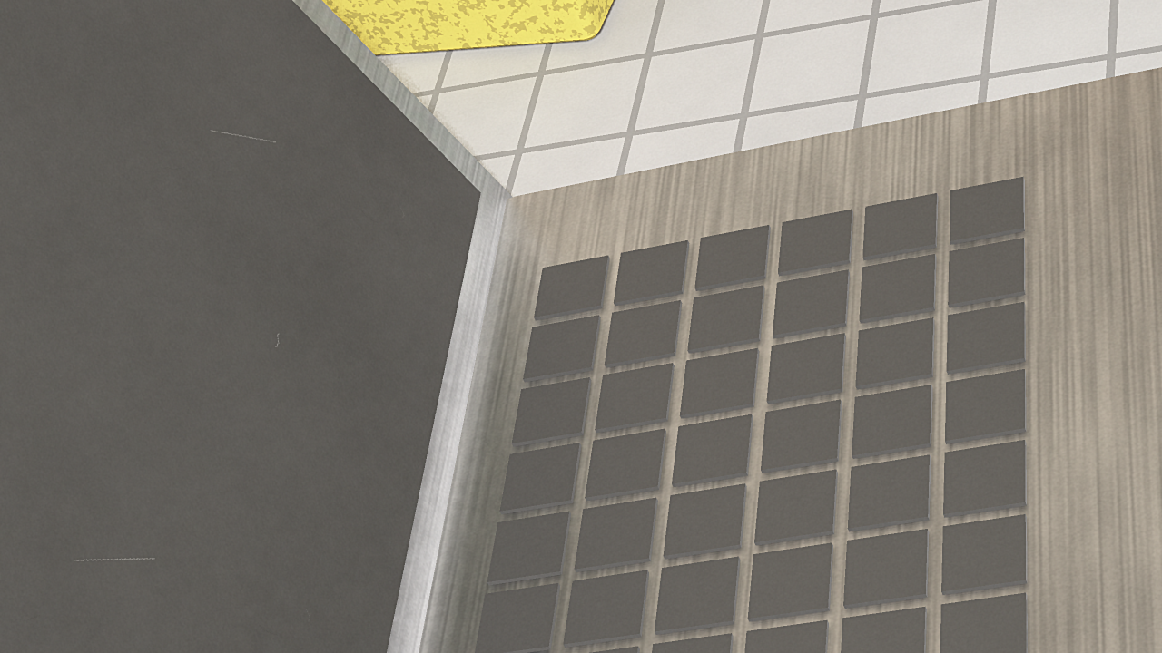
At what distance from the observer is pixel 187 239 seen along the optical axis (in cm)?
51.9

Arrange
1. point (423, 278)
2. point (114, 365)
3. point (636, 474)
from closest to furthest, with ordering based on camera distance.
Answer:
1. point (114, 365)
2. point (636, 474)
3. point (423, 278)

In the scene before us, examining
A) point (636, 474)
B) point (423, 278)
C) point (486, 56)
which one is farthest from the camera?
point (486, 56)

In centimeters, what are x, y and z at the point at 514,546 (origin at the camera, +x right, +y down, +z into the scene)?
(-1.4, 4.5, 54.2)

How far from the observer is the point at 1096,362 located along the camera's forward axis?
20.53 inches

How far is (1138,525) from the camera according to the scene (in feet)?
1.60

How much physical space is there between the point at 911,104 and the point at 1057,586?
0.538 ft

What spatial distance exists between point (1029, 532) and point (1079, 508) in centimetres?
1.1

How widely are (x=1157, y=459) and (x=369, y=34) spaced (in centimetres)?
28.0

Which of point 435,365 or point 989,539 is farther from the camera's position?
point 435,365

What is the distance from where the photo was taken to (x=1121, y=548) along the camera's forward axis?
487 millimetres

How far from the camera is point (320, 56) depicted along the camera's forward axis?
58.1 centimetres

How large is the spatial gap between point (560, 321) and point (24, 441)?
0.16m

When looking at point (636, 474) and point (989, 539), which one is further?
point (636, 474)

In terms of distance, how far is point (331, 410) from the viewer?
53.7cm

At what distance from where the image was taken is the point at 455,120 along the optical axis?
67.6 cm

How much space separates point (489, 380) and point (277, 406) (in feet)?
0.23

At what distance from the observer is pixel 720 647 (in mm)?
503

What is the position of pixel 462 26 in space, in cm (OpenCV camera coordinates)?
(-3.1, -7.8, 68.8)

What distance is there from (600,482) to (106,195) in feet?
0.39

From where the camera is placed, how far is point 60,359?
47.6cm

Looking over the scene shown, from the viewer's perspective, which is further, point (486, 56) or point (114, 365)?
point (486, 56)

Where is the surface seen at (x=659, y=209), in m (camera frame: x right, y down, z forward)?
(0.018, -0.027, 0.602)
